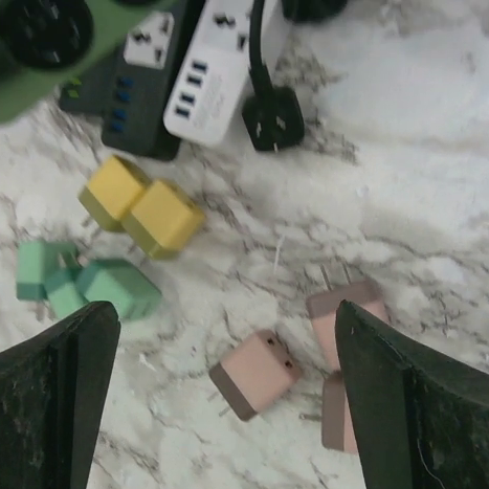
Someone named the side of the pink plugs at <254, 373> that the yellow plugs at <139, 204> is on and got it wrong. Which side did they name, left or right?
Right
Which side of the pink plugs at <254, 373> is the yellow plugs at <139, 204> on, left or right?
Left
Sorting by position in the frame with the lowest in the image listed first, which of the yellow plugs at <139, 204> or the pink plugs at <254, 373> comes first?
The pink plugs
